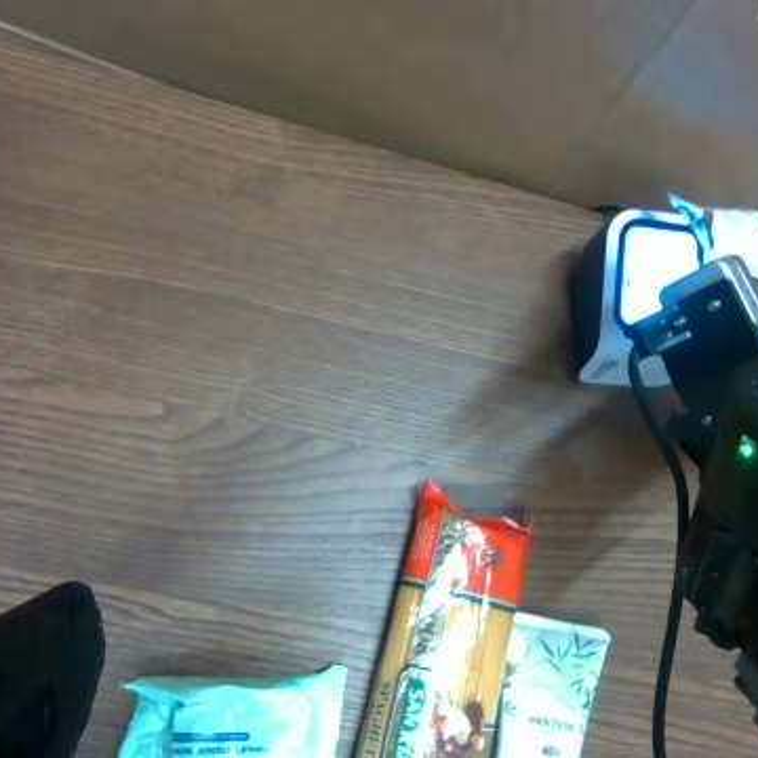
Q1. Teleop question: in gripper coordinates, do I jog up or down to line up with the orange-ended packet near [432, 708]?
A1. Down.

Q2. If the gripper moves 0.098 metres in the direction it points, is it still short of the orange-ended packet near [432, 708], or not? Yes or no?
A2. Yes.

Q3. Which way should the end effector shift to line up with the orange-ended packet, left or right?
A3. Left.

